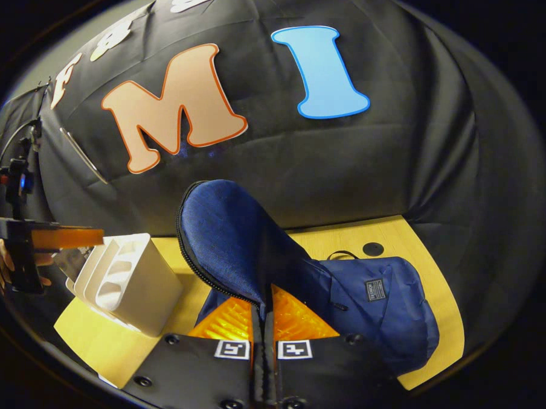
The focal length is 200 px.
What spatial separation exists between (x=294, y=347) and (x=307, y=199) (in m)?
0.444

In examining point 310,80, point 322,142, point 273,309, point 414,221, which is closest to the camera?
point 273,309

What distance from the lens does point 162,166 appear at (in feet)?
1.468

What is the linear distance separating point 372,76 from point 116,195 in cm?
86.7

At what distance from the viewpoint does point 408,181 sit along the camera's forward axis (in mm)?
436

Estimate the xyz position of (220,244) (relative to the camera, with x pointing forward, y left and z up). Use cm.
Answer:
(11.3, 3.2, -2.8)

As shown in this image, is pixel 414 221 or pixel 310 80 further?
pixel 414 221

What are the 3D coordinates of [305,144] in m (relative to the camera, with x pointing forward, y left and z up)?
(0.402, -0.073, 0.150)

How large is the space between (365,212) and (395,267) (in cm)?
23.8

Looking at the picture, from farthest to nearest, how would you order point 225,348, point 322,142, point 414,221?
point 414,221
point 322,142
point 225,348

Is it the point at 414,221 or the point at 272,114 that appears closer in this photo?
the point at 272,114

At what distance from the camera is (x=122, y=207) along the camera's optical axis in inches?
21.83

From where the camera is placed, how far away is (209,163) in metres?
0.440

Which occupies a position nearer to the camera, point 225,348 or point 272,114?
point 225,348

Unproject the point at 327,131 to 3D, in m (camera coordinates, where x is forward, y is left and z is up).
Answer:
(0.380, -0.120, 0.179)

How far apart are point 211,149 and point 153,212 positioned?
1.123 feet

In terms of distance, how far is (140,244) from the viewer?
1.142ft

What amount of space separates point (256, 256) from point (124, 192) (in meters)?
0.628

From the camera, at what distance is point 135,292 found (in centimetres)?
26.5

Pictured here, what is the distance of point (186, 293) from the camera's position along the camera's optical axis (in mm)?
414

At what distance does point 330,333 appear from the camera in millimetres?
77

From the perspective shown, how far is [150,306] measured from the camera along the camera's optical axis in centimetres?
29.6

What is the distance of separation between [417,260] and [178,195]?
66.4cm
